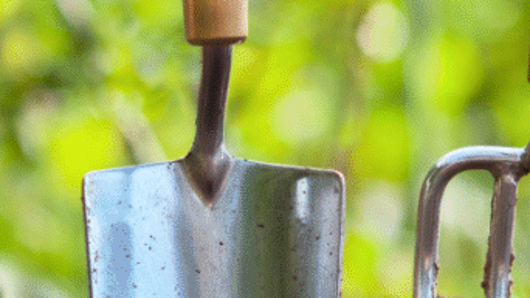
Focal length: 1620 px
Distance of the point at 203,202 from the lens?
The point at 203,202 sits about 51.4 cm away.
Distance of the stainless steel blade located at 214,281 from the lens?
The stainless steel blade located at 214,281 sits about 50.4 cm away.
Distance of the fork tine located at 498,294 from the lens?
The fork tine located at 498,294 sits about 48.6 cm away.
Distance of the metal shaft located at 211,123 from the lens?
The metal shaft located at 211,123 sits about 52.4 cm away.
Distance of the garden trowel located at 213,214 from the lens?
The garden trowel located at 213,214 sits about 51.3 cm away.
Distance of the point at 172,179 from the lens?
The point at 172,179 sits about 51.6 cm away.
